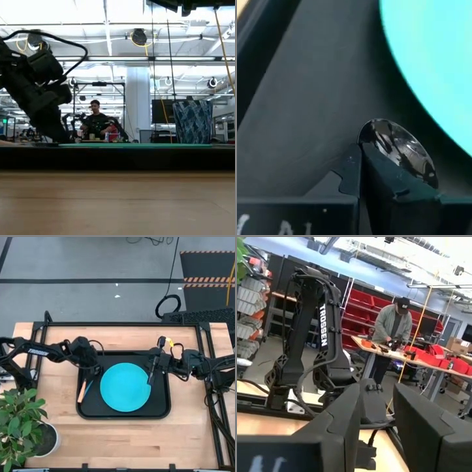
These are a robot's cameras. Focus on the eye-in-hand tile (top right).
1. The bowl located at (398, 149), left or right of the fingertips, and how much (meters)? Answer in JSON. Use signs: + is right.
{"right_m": 0.023}
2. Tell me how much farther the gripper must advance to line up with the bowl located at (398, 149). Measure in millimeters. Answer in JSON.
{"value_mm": 13}
